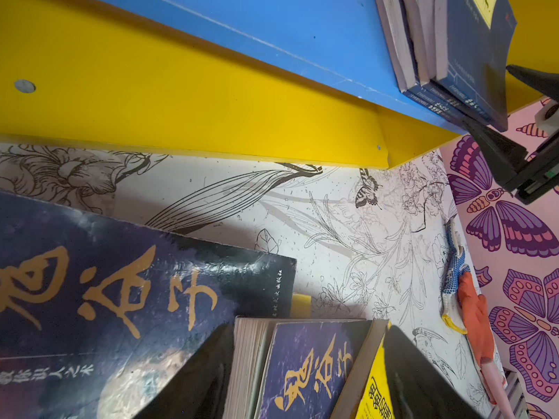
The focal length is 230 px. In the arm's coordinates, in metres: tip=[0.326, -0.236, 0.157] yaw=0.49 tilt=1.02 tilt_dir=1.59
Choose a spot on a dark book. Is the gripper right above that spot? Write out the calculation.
Dark book: pixel (110, 295)
Going straight down, the gripper lands at: (203, 324)
Offset right in the image ≈ -0.068 m
Offset up in the image ≈ 0.018 m
Image right, in the arm's axes = (cos(yaw), sin(yaw)) = (cos(0.49), sin(0.49)) = (0.882, 0.471)
Image up, in the arm's axes = (-sin(yaw), cos(yaw)) = (-0.471, 0.882)
Move = offset right × image right + offset up × image up = -0.068 × (0.882, 0.471) + 0.018 × (-0.471, 0.882) = (-0.068, -0.016) m
New position = tip + move = (0.326, -0.236) + (-0.068, -0.016) = (0.258, -0.252) m
Length of the move = √((-0.068)² + (-0.016)²) = 0.070 m
Lined up (within 0.02 m)? 0.070 ≥ 0.02, so no
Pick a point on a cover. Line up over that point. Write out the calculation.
Cover: pixel (315, 350)
Going straight down, the gripper lands at: (203, 324)
Offset right in the image ≈ 0.073 m
Offset up in the image ≈ -0.018 m
Image right, in the arm's axes = (cos(yaw), sin(yaw)) = (cos(0.49), sin(0.49)) = (0.882, 0.471)
Image up, in the arm's axes = (-sin(yaw), cos(yaw)) = (-0.471, 0.882)
Move = offset right × image right + offset up × image up = 0.073 × (0.882, 0.471) + (-0.018) × (-0.471, 0.882) = (0.073, 0.019) m
New position = tip + move = (0.326, -0.236) + (0.073, 0.019) = (0.399, -0.217) m
Length of the move = √(0.073² + 0.019²) = 0.075 m
Lined up before moving (within 0.02 m)? 0.075 ≥ 0.02, so no
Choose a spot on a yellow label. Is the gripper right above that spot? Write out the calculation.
Yellow label: pixel (487, 15)
Going straight down, the gripper lands at: (203, 324)
Offset right in the image ≈ 0.191 m
Offset up in the image ≈ 0.286 m
Image right, in the arm's axes = (cos(yaw), sin(yaw)) = (cos(0.49), sin(0.49)) = (0.882, 0.471)
Image up, in the arm's axes = (-sin(yaw), cos(yaw)) = (-0.471, 0.882)
Move = offset right × image right + offset up × image up = 0.191 × (0.882, 0.471) + 0.286 × (-0.471, 0.882) = (0.034, 0.342) m
New position = tip + move = (0.326, -0.236) + (0.034, 0.342) = (0.360, 0.106) m
Length of the move = √(0.034² + 0.342²) = 0.344 m
Lined up (within 0.02 m)? 0.344 ≥ 0.02, so no
